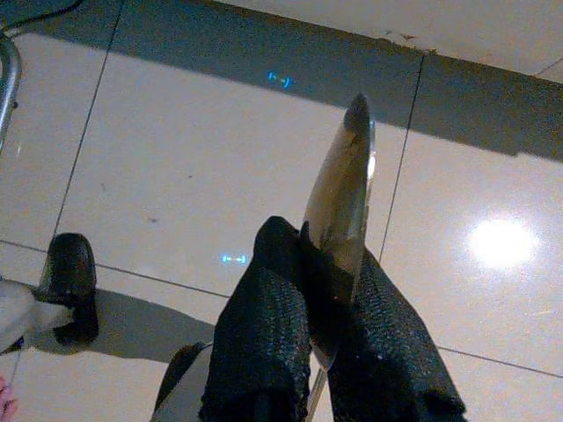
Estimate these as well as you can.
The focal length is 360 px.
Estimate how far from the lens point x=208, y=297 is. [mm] Approx. 600 mm.
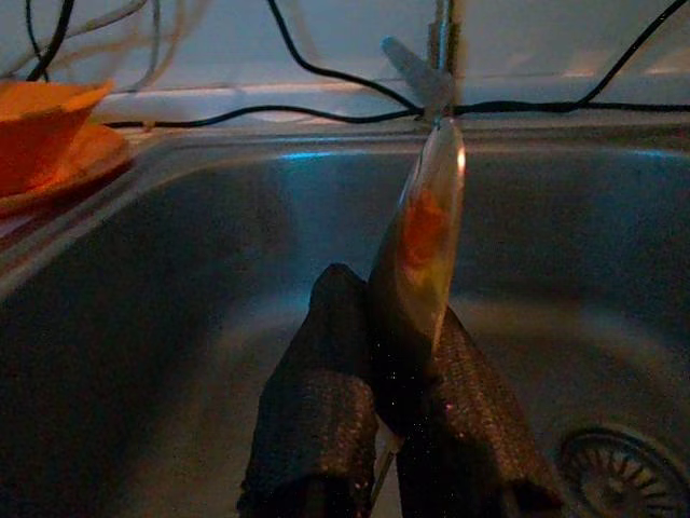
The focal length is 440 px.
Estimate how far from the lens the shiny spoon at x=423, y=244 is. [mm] Approx. 64 mm.
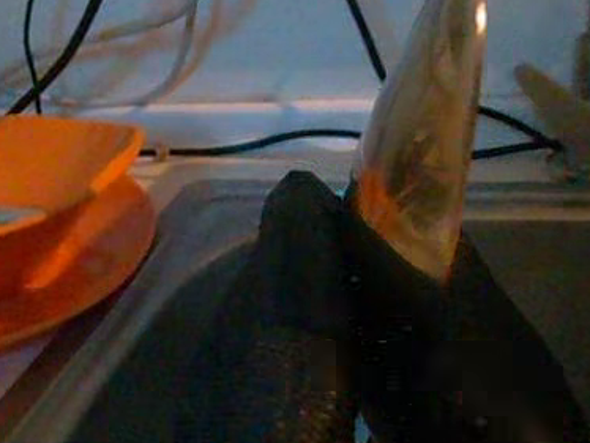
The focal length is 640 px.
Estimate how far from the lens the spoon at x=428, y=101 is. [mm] Approx. 70 mm.
